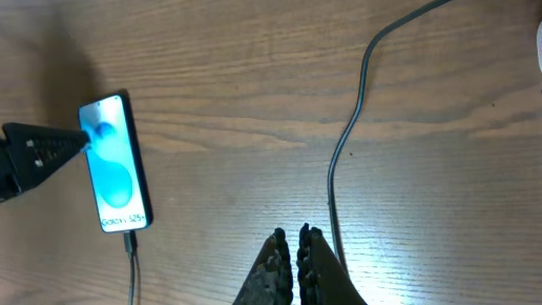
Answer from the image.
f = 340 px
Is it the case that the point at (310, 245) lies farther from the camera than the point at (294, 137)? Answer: no
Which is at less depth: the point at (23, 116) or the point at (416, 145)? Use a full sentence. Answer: Of the point at (23, 116) and the point at (416, 145), nearest the camera position is the point at (416, 145).
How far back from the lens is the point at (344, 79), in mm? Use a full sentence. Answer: The distance between the camera and the point at (344, 79) comes out to 305 mm.
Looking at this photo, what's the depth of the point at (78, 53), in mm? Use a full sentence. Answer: The point at (78, 53) appears at a camera distance of 417 mm.
